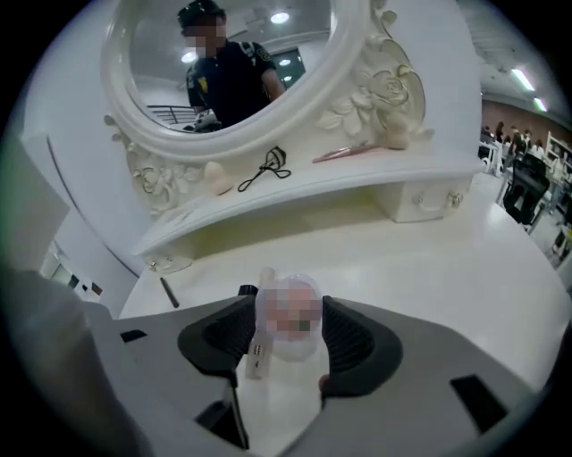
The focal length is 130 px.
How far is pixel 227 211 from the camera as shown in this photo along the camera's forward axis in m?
0.160

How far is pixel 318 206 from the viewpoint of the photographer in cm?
26.1

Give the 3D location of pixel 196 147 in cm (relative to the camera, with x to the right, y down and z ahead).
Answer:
(-16.4, -14.4, 18.8)

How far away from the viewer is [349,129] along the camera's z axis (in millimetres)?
186

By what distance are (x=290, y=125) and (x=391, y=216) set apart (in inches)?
8.25

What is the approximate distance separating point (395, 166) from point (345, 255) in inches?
4.86

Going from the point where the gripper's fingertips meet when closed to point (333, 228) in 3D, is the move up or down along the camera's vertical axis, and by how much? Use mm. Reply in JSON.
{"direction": "up", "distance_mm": 54}

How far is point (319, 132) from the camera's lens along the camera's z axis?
0.193 metres

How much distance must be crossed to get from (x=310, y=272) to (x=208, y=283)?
0.169 meters

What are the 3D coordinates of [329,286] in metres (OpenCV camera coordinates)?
(0.045, 0.064, 0.142)

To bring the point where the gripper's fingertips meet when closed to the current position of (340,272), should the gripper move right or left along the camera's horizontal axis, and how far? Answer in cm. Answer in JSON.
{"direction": "right", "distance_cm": 6.8}

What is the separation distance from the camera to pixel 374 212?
20.4 cm

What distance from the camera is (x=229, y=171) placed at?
0.217 metres

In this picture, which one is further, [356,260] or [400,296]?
[356,260]

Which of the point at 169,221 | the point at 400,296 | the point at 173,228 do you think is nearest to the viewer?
the point at 400,296

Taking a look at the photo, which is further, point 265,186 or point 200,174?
point 200,174

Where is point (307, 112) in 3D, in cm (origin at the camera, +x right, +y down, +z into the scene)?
(2.8, -17.8, 16.6)

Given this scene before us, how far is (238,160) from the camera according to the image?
21.1cm

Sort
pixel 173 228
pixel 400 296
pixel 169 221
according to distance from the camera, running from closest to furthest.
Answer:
pixel 400 296, pixel 173 228, pixel 169 221

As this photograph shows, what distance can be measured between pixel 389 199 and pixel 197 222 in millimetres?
279

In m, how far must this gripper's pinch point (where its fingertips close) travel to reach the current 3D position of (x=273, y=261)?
0.089

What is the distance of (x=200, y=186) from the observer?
251mm

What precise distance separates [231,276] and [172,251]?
0.143 m

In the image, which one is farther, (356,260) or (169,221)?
(169,221)

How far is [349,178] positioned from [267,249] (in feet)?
0.518

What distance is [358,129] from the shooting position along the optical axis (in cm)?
18.3

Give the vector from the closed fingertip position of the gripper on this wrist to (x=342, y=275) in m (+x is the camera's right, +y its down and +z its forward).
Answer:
(0.069, 0.000, 0.040)
